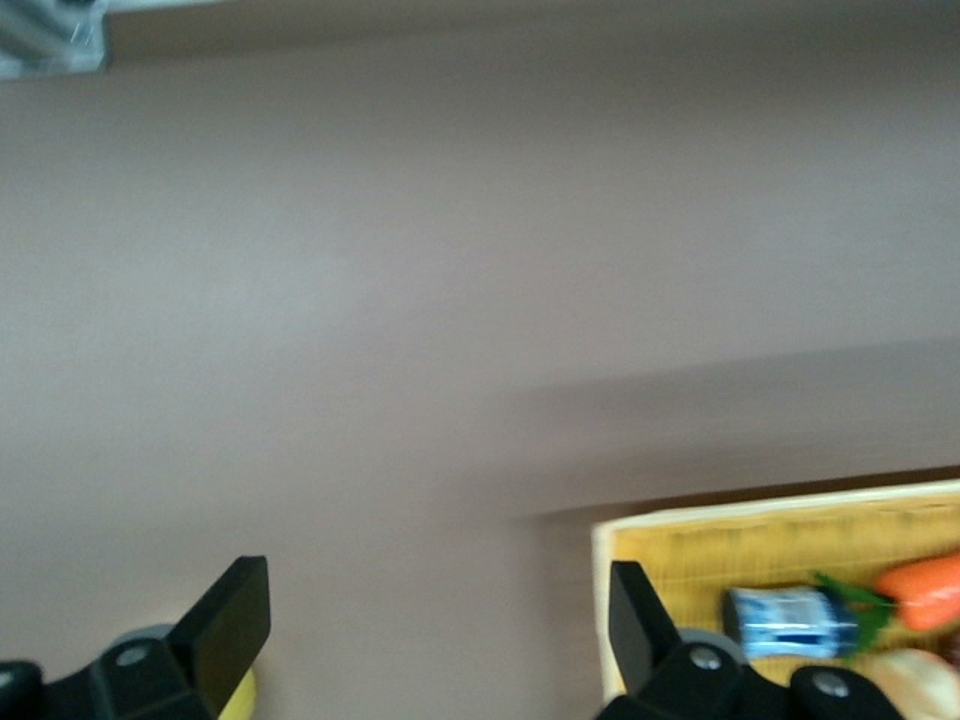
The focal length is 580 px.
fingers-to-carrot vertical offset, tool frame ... down by 128 millimetres
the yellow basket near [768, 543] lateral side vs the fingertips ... right
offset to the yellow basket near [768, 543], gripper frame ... right by 227 millimetres, down by 107 millimetres, forward by 255 millimetres
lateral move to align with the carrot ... right by 325 millimetres
